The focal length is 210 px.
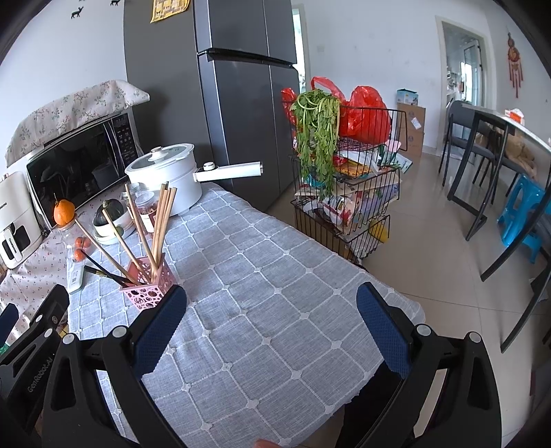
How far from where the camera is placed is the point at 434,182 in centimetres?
139.8

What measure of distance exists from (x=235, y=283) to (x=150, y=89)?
91.8cm

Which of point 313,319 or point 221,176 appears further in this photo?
point 221,176

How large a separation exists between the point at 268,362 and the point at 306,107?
0.489m

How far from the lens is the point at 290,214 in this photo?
111.4cm

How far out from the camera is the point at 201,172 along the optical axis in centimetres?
59.1

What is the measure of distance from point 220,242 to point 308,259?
21.1 centimetres

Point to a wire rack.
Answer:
(347,193)

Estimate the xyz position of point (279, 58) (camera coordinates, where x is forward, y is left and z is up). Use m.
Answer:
(0.856, -0.040, 0.893)

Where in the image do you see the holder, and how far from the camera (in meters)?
(147,285), 0.266 meters

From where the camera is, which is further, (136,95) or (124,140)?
(124,140)

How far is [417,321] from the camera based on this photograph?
0.279 meters

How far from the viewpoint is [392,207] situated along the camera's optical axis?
3.688ft

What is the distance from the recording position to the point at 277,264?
41.6 centimetres

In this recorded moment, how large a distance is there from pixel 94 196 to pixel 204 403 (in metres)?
0.758

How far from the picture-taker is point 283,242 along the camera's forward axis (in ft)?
1.533

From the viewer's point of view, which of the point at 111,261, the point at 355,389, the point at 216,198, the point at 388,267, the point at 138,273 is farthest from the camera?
the point at 388,267

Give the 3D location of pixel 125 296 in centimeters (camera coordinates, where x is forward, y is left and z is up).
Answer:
(36.3, 31.9, -14.9)

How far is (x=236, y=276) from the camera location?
15.85 inches

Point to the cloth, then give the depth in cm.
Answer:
(275, 310), 32.8 cm
